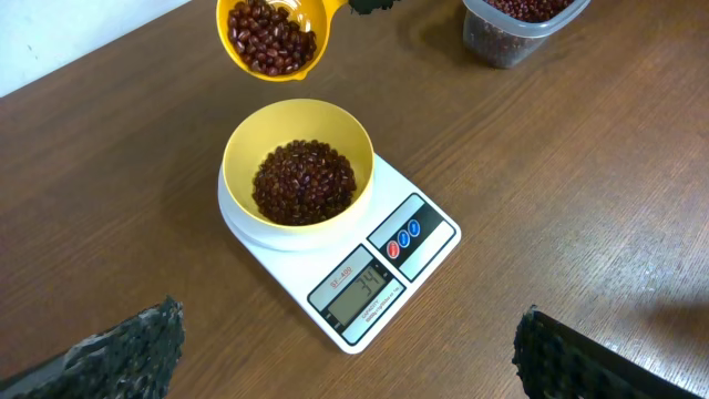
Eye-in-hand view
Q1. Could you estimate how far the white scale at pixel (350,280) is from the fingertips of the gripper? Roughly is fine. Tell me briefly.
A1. Around 22 cm to the white scale at pixel (350,280).

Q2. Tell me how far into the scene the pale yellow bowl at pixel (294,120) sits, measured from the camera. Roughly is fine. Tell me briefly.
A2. Depth: 32 cm.

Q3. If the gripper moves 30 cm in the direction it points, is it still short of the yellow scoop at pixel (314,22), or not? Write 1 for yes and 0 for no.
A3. 0

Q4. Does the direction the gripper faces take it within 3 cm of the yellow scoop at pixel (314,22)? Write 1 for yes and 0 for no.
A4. 0

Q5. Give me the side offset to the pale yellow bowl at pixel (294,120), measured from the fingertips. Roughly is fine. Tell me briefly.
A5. Should be 5 cm to the left.

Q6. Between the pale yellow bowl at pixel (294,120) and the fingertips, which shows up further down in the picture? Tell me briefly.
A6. The fingertips are further down in the picture.

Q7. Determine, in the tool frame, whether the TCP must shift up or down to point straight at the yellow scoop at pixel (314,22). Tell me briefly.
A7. The gripper should go up.

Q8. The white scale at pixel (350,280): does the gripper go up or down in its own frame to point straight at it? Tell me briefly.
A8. Shift down.

